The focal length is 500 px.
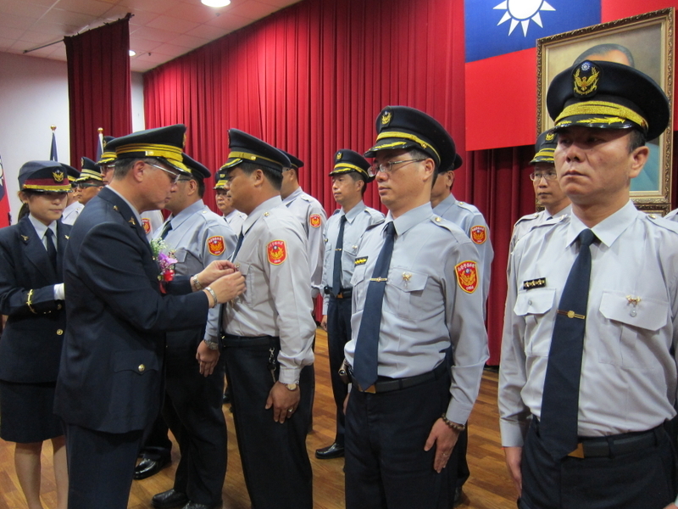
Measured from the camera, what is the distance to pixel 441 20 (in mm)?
4621

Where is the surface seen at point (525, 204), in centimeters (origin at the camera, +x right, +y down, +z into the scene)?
(154, -41, 411)

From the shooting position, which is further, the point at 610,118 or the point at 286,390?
the point at 286,390

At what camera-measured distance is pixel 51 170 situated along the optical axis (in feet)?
7.40

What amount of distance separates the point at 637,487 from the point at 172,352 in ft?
6.20

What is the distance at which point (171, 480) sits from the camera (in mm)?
2639

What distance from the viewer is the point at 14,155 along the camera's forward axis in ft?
26.2

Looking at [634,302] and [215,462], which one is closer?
[634,302]

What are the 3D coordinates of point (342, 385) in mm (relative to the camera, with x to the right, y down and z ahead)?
(23, 784, 2979)

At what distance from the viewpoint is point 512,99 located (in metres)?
3.97

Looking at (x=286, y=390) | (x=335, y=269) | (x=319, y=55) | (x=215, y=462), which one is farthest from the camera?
(x=319, y=55)

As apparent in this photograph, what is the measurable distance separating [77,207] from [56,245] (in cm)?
295

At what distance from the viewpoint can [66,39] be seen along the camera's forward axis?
6.73 meters

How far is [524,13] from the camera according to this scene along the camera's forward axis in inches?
153

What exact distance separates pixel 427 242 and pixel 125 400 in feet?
3.46

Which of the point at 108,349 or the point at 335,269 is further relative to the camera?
the point at 335,269

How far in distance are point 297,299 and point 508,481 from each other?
1597mm

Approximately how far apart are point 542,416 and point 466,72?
371cm

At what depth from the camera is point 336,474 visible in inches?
106

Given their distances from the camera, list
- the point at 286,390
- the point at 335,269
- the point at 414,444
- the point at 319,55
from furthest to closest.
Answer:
the point at 319,55
the point at 335,269
the point at 286,390
the point at 414,444

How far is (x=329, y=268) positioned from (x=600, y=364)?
234 cm

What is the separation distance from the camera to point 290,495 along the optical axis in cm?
190

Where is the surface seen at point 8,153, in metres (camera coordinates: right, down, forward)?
(-5.26, -1.60, 7.91)
